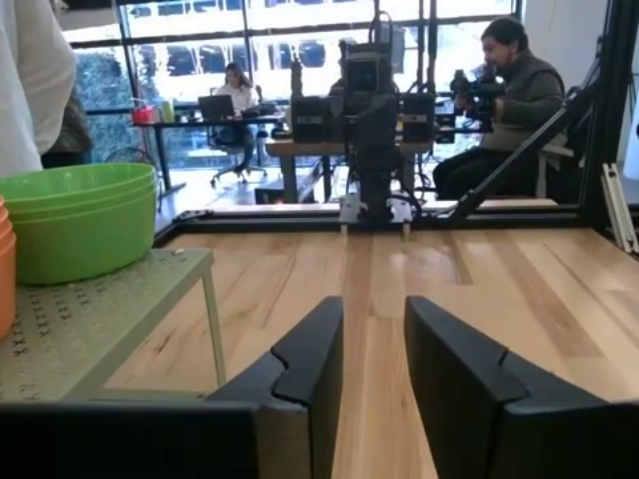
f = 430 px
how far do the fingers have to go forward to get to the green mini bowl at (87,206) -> About 148 millimetres, forward only.
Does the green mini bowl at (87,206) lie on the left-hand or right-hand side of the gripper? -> I'd say left.
